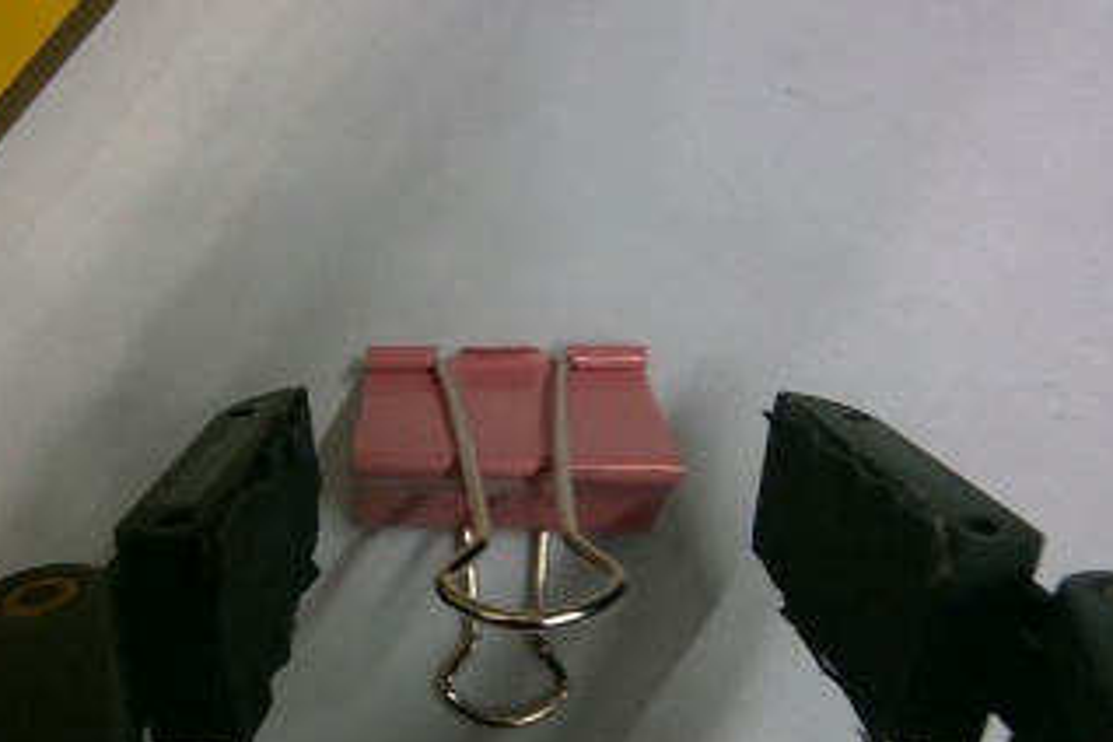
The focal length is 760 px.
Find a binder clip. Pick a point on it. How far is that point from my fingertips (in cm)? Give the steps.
Where the fingertips would meet: pixel (533, 471), depth ≈ 11.4 cm
Binder clip: pixel (512, 439), depth ≈ 9.8 cm
Forward = object depth − fingertip depth = 9.8 − 11.4 = -1.6 cm
Right of the fingertips ≈ -0.4 cm
Down from the fingertips ≈ -0.5 cm
Total distance = √(forward² + right² + down²) = √((-1.6)² + (-0.4)² + (-0.5)²) = 1.7 cm
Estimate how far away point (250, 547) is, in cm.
7.3
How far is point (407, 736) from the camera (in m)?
0.109
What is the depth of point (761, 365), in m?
0.119
